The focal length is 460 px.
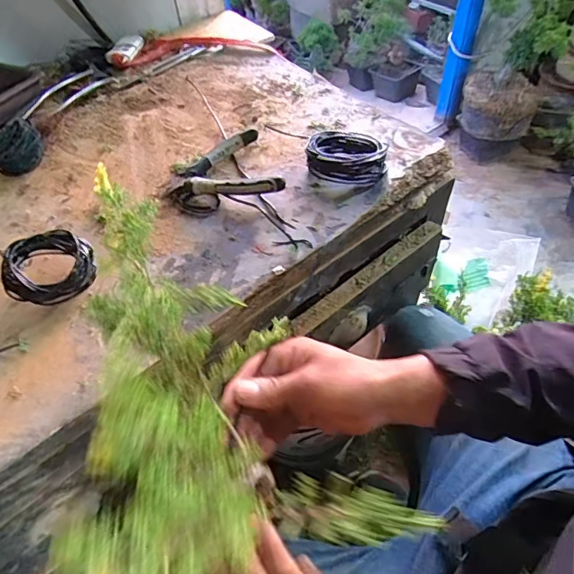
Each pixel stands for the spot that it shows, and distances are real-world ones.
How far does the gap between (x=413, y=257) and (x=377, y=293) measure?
0.064 metres

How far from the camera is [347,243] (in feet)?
1.675

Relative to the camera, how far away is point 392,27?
1802 millimetres

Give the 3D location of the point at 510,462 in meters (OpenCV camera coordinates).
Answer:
(0.248, 0.194, 0.504)

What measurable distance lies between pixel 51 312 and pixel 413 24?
1.993 meters

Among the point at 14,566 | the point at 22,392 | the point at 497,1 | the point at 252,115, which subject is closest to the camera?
the point at 22,392

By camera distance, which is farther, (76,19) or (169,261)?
(76,19)

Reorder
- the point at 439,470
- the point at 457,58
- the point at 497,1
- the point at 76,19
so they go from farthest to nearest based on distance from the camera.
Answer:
1. the point at 457,58
2. the point at 497,1
3. the point at 76,19
4. the point at 439,470

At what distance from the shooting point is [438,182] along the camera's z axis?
1.870 feet

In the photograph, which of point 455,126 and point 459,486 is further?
point 455,126

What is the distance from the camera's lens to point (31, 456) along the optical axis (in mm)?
381

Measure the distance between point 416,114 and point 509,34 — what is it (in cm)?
48.7

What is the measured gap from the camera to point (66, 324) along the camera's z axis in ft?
1.460

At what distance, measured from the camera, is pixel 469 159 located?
5.037 ft

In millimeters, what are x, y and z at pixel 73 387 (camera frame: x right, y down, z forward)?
(-180, 85, 401)

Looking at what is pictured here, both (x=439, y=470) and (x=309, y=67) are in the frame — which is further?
(x=309, y=67)

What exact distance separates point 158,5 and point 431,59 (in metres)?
1.437

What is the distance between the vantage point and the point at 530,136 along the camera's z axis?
1478 mm

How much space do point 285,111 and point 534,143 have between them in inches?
48.18

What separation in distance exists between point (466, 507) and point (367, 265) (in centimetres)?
27.9

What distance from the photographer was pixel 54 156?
2.008ft

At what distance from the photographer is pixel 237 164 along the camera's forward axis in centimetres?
57.8

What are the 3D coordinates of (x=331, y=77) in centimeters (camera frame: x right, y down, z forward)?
(19.8, -92.4, 199.7)
